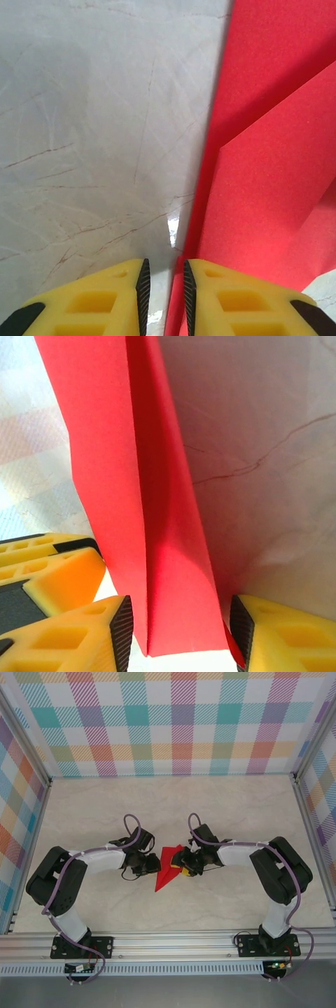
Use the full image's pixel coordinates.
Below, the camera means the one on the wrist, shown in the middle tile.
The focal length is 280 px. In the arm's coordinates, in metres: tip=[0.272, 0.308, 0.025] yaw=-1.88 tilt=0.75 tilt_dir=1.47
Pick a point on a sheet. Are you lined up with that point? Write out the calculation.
Sheet: pixel (117, 462)
Spot straight below the gripper: (204, 586)
Error right in the picture ≈ -0.040 m
Error up in the picture ≈ 0.038 m
Picture right, in the arm's axes = (cos(yaw), sin(yaw)) = (cos(-1.88), sin(-1.88)) = (-0.304, -0.953)
Picture up, in the arm's axes = (-sin(yaw), cos(yaw)) = (0.953, -0.304)
Move = error right · picture right + error up · picture up = -0.040 · (-0.304, -0.953) + 0.038 · (0.953, -0.304) = (0.048, 0.027) m
New position = tip + move = (0.272, 0.308) + (0.048, 0.027) = (0.320, 0.335) m
Length of the move = √(0.048² + 0.027²) = 0.055 m
Lined up (within 0.02 m)? 0.055 ≥ 0.02, so no
